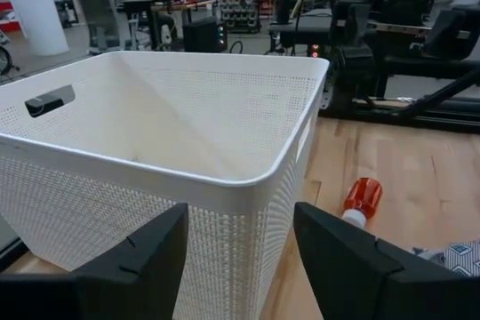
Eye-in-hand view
Q1. Does the red bottle seen at (365, 195) lie within pixel columns width / 2 to width?
(A) no (B) yes
A1. B

Q2. To group a napkin with the red bottle seen at (365, 195), which side of the photo, right or left, should it be placed on?
(A) right (B) left
A2. A

Q3. The grey cloth seen at (469, 258) would vanish from the frame earliest under a pan in which direction, right or left?
(A) right (B) left
A3. B

